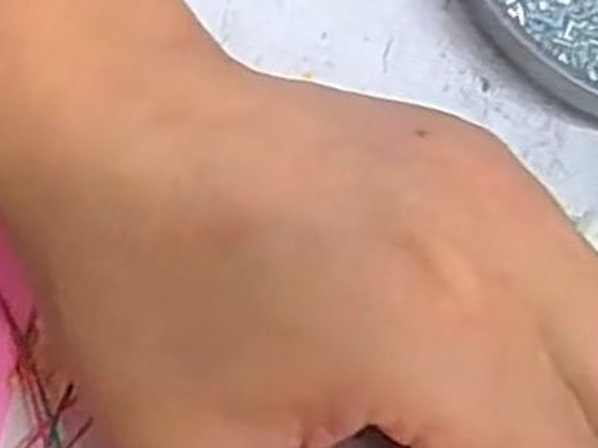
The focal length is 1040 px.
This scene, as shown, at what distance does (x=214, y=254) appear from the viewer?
0.161 meters

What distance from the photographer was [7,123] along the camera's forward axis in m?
0.182

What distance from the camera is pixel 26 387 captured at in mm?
232

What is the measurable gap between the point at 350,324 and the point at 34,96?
71 millimetres

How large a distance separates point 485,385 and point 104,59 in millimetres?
87

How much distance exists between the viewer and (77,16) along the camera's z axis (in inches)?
7.37

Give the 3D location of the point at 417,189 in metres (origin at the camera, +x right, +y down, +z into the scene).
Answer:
(0.018, -0.006, 0.162)

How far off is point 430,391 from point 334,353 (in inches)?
0.58

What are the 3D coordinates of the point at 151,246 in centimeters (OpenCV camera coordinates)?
(-2.3, 0.3, 16.5)

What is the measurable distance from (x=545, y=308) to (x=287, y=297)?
0.040 meters

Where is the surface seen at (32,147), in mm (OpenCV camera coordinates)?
(-46, -13, 178)

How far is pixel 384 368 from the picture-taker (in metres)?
0.153

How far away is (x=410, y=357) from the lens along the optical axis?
152 mm

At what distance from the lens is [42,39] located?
0.605ft

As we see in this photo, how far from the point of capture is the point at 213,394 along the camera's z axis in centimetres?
16.3

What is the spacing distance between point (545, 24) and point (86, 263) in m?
0.152

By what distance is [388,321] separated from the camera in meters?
0.152

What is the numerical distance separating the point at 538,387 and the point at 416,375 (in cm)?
2.1
